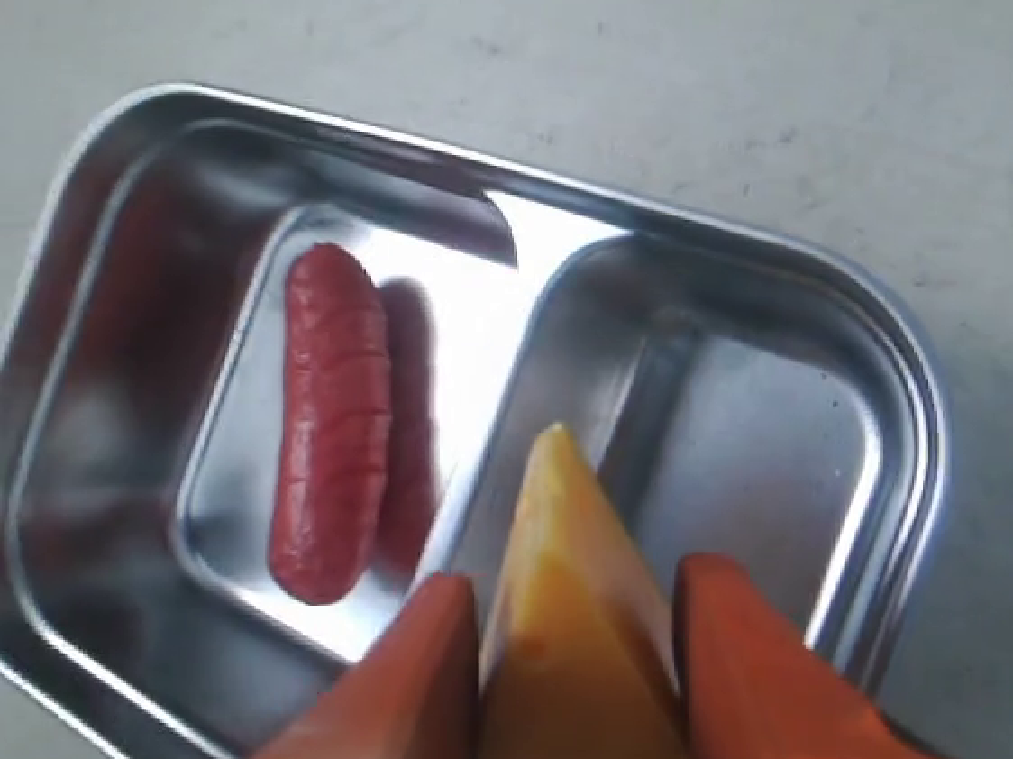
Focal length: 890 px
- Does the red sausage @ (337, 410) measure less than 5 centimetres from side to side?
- Yes
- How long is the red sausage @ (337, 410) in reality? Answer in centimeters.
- Around 9.5 centimetres
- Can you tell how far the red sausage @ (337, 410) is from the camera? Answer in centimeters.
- Around 23.5 centimetres
